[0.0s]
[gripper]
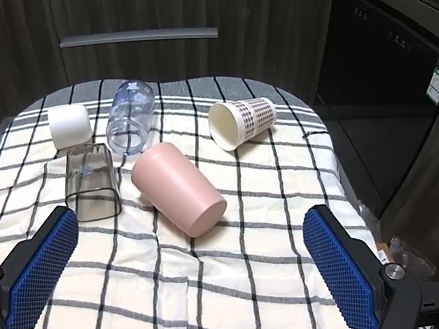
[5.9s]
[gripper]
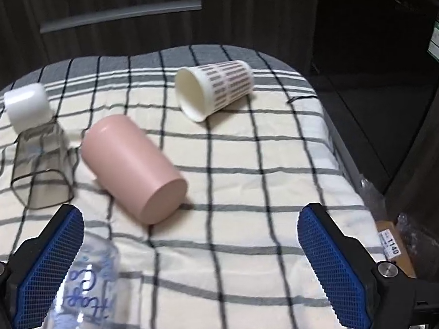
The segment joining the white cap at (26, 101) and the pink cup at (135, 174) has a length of 23.3 cm.
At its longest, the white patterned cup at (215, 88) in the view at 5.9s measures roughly 10.7 cm.
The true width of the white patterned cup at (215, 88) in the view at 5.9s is 6.1 cm.
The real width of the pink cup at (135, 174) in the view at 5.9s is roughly 6.8 cm.
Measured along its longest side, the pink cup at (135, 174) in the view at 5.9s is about 12.4 cm.
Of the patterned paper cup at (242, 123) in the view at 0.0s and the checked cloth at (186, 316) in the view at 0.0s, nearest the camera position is the checked cloth.
